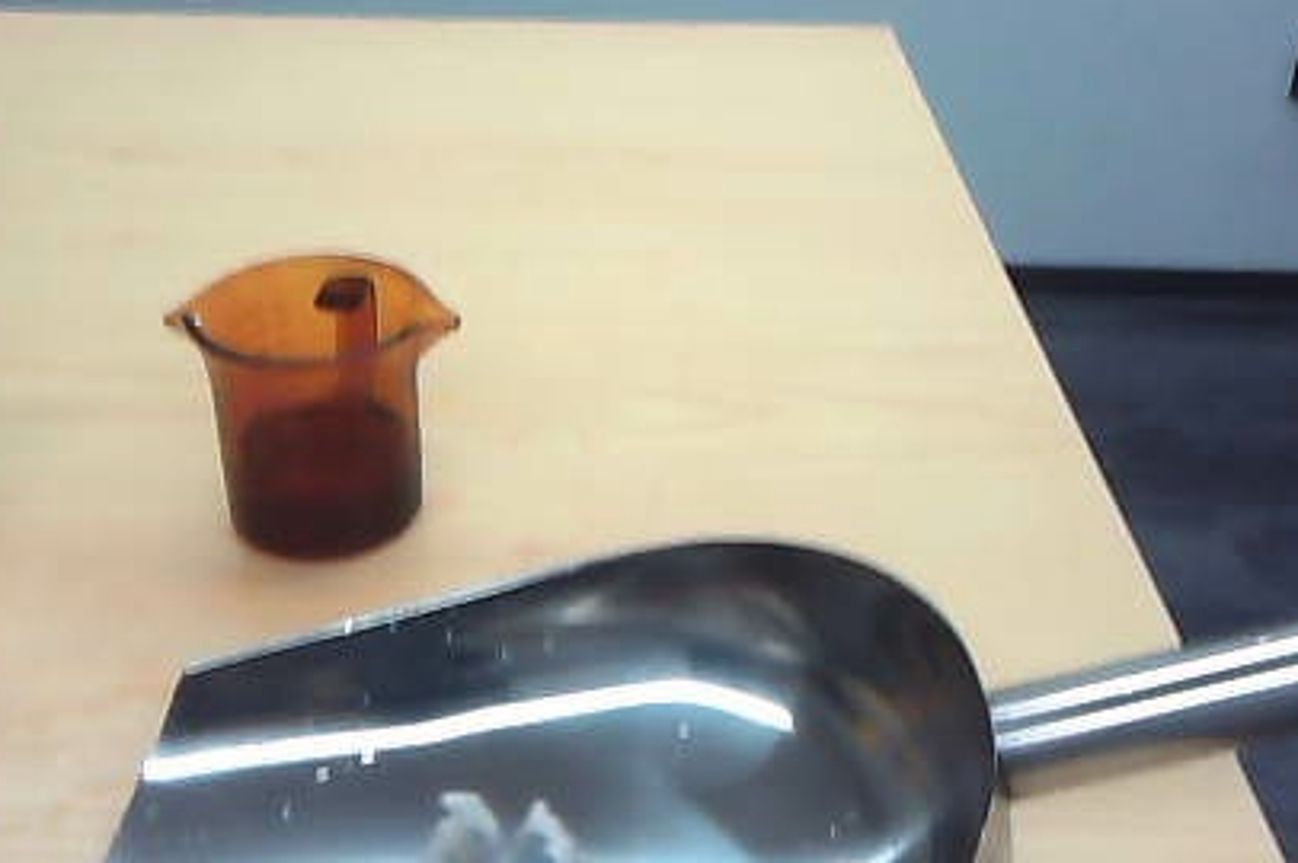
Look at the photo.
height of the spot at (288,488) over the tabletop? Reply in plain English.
It's 0.8 in up.
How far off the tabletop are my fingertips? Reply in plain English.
The tips are 6.0 in up.
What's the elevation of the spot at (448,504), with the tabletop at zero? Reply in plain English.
It's 0.0 in up.
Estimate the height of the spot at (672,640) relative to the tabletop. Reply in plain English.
It's 1.3 in up.
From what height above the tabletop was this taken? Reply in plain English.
The camera is at 9.1 in.
